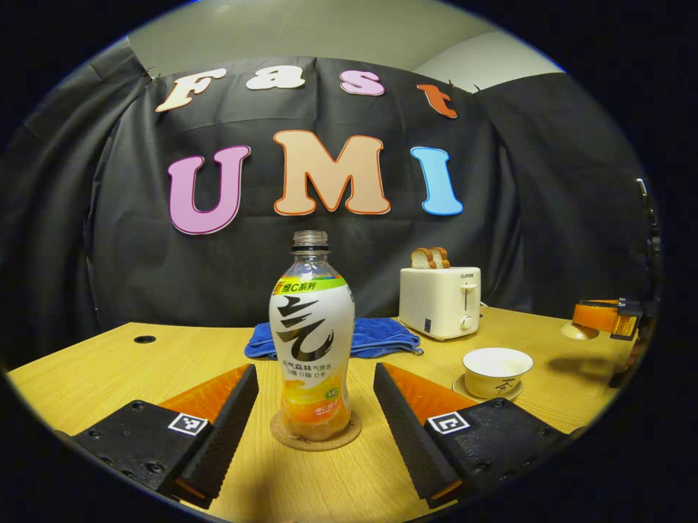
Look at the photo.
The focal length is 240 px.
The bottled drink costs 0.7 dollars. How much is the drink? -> The drink costs 0.7 dollars.
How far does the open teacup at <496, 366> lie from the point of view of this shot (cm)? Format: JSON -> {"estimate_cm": 22.4}
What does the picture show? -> A gripper faces a drink bottle on a wooden table, with a toaster, a cup and a blue cloth nearby and colorful letters on a black curtain behind.
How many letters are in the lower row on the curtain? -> There are three letters in the lower row.
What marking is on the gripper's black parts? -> Black-and-white square tags
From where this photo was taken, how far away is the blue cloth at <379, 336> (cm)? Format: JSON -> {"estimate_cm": 44.0}
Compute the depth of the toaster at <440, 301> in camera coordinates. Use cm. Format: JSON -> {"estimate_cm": 45.3}
